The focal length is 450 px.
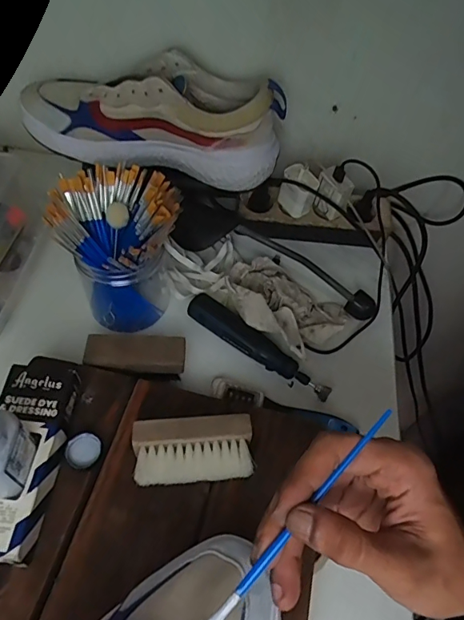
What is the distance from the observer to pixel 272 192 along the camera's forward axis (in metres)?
0.581

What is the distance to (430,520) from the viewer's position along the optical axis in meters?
0.232

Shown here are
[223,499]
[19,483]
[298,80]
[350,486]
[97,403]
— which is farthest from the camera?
[298,80]

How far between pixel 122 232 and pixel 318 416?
26.8cm

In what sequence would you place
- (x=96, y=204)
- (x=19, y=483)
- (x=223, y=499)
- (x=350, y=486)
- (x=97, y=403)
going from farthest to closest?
(x=96, y=204) → (x=97, y=403) → (x=223, y=499) → (x=19, y=483) → (x=350, y=486)

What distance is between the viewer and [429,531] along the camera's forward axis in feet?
0.759

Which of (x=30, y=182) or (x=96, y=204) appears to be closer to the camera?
(x=96, y=204)

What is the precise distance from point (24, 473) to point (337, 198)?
424 mm

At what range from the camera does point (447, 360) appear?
0.970m

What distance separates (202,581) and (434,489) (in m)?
0.147

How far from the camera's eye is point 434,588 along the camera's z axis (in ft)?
0.733

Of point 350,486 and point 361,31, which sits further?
point 361,31

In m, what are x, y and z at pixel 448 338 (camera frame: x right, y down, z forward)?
(0.456, 0.060, 0.947)

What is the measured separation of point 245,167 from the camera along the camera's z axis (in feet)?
1.661

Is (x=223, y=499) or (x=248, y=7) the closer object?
(x=223, y=499)

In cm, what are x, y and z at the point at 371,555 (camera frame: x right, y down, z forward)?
(6.6, 11.7, 21.4)

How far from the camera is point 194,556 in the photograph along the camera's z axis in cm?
29.2

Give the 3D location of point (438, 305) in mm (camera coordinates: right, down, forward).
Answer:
(421, -9, 916)

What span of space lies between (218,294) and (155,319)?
0.256 ft

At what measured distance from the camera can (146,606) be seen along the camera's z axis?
259 millimetres

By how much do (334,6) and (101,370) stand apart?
0.411 meters

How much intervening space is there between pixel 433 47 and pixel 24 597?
50.1 cm

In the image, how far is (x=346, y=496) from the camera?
0.862 feet
